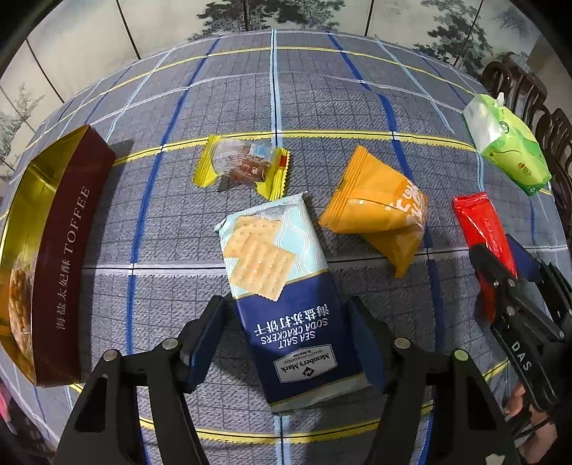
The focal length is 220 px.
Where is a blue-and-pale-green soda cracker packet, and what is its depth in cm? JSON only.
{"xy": [299, 336], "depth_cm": 10.2}
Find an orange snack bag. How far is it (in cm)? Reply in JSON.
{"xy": [374, 202], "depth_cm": 10.9}
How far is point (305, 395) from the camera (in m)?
0.092
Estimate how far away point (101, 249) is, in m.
0.132
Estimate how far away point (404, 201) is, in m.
0.106
